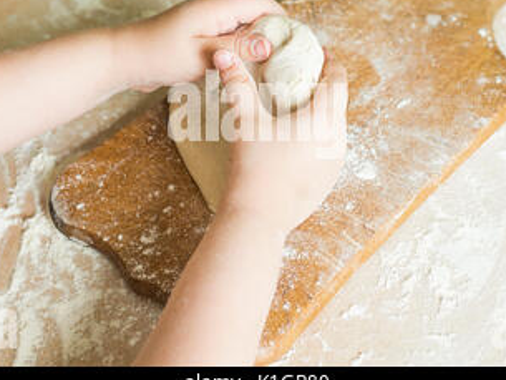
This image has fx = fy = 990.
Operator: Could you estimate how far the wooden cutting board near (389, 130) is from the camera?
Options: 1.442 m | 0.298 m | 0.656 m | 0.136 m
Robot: 0.656 m
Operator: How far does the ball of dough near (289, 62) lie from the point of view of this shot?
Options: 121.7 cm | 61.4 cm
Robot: 61.4 cm
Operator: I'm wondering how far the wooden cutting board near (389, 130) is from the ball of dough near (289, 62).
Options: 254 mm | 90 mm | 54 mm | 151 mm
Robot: 90 mm
